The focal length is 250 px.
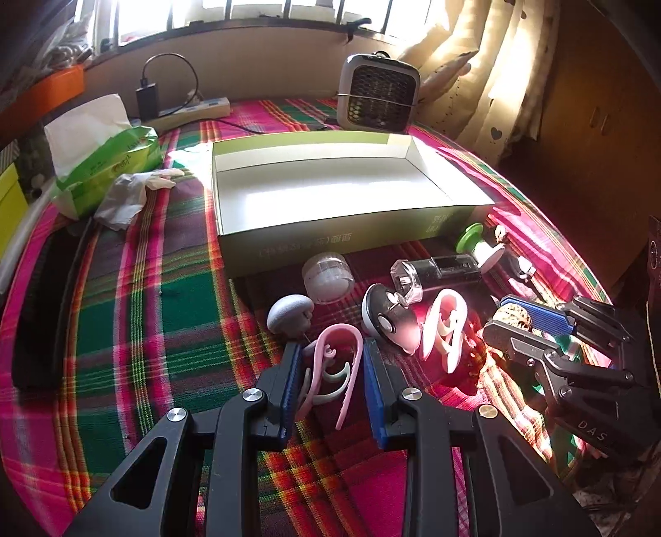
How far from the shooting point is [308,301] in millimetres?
121

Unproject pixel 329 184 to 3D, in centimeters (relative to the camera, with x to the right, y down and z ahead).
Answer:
(0.0, -9.1, 22.8)

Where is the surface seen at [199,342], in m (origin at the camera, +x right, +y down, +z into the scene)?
(-0.071, 0.033, 0.123)

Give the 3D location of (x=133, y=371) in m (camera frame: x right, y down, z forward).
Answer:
(-0.109, 0.051, 0.104)

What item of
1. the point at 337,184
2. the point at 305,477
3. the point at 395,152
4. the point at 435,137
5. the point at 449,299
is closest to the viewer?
the point at 305,477

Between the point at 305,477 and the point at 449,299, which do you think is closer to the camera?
the point at 305,477

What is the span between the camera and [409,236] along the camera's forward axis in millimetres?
187

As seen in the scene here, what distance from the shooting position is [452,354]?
12.4 centimetres

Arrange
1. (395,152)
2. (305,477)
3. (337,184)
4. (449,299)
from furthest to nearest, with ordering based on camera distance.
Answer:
1. (395,152)
2. (337,184)
3. (449,299)
4. (305,477)

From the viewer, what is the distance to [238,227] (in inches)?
6.97

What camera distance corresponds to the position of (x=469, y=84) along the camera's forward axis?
1.764 feet

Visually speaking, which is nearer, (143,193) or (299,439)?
(299,439)

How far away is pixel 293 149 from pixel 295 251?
0.148 m

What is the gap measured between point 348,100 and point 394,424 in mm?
378

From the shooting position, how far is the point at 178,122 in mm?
316

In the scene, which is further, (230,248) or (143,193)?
(143,193)

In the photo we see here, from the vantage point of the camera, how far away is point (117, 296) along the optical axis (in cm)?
12.8

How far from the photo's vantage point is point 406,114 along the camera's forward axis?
1.012 feet

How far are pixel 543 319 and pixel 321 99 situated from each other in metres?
0.617

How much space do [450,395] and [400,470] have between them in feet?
0.169

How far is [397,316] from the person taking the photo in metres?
0.127

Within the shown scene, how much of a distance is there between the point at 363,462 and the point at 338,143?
0.283 meters

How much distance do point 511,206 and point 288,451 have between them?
0.392m
